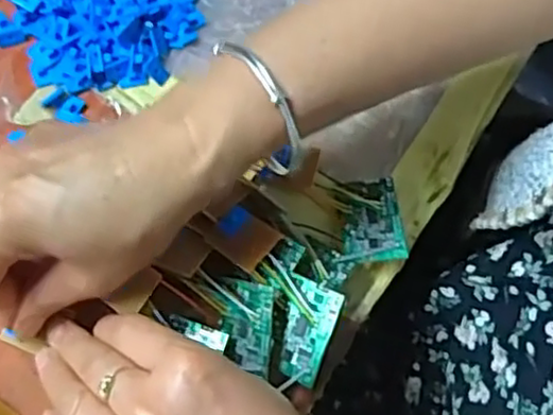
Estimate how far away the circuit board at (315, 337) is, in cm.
31.9
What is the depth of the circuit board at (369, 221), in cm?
35.1
